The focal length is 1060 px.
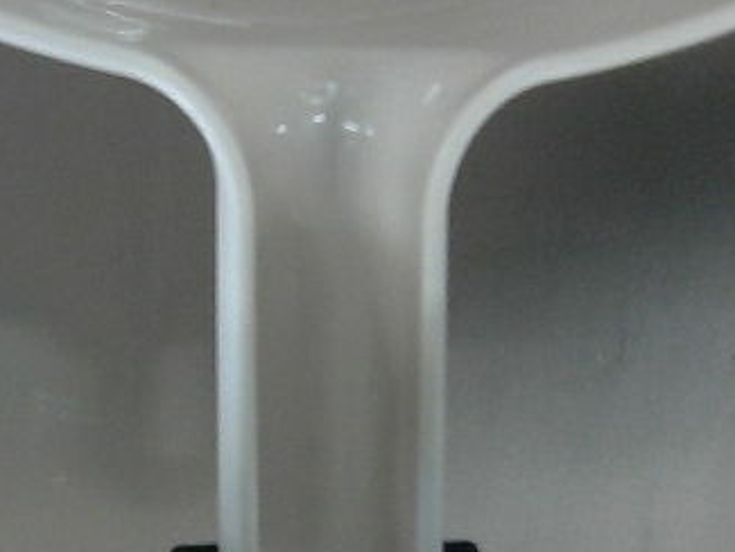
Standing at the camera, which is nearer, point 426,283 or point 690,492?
point 426,283

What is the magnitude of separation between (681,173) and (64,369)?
13.4cm

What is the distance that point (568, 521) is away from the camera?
248 mm

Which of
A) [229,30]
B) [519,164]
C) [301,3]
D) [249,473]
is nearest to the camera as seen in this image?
[249,473]

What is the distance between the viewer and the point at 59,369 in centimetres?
21.5

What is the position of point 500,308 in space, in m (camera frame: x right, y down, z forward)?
(0.028, 0.007, 0.229)

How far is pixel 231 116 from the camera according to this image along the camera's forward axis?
0.153 meters

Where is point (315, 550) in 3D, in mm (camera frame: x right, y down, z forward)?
(-8, 41, 156)

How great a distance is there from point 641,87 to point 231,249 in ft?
0.349

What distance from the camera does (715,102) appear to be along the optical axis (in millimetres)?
224

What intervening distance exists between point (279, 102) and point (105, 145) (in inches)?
2.38

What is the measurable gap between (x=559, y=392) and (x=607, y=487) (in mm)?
28

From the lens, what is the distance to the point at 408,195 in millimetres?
156

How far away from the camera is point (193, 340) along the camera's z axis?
8.60 inches

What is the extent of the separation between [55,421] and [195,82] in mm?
99

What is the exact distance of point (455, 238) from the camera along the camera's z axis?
22.2 cm

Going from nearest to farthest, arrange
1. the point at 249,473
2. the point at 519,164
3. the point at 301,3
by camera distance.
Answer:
the point at 249,473 < the point at 301,3 < the point at 519,164

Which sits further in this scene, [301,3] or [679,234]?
[679,234]

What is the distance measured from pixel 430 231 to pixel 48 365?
0.099 m

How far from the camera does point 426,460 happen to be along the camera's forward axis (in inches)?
6.04

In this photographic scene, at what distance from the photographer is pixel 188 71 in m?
0.150

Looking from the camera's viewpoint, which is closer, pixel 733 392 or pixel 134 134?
pixel 134 134

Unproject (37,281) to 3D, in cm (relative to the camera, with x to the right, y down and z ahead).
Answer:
(-6.7, 0.1, 20.8)
